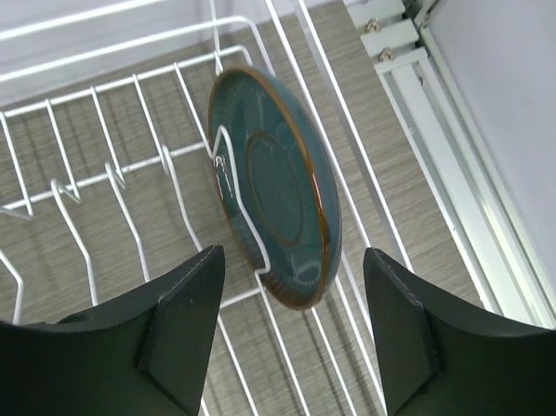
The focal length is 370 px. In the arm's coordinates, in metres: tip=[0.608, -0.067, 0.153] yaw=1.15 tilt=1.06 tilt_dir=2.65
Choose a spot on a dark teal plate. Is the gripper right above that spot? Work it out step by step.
Dark teal plate: pixel (288, 188)
Spot straight below the gripper: (279, 262)
Gap right in the picture ~ 0.002 m
Gap up in the picture ~ 0.038 m
Picture right, in the arm's axes = (cos(yaw), sin(yaw)) = (cos(1.15), sin(1.15)) = (0.408, 0.913)
Picture up, in the arm's axes = (-sin(yaw), cos(yaw)) = (-0.913, 0.408)
Move = gap right * picture right + gap up * picture up = 0.002 * (0.408, 0.913) + 0.038 * (-0.913, 0.408) = (-0.034, 0.017) m
New position = tip + move = (0.608, -0.067) + (-0.034, 0.017) = (0.574, -0.050) m
Length of the move = sqrt((-0.034)**2 + 0.017**2) = 0.038 m
Lined up (within 0.02 m)? 0.038 >= 0.02, so no
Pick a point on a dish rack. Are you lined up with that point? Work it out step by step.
Dish rack: pixel (351, 396)
Spot straight below the gripper: (279, 262)
Gap right in the picture ~ 0.059 m
Gap up in the picture ~ -0.096 m
Picture right, in the arm's axes = (cos(yaw), sin(yaw)) = (cos(1.15), sin(1.15)) = (0.408, 0.913)
Picture up, in the arm's axes = (-sin(yaw), cos(yaw)) = (-0.913, 0.408)
Move = gap right * picture right + gap up * picture up = 0.059 * (0.408, 0.913) + (-0.096) * (-0.913, 0.408) = (0.112, 0.015) m
New position = tip + move = (0.608, -0.067) + (0.112, 0.015) = (0.720, -0.052) m
Length of the move = sqrt(0.112**2 + 0.015**2) = 0.113 m
Lined up (within 0.02 m)? 0.113 >= 0.02, so no
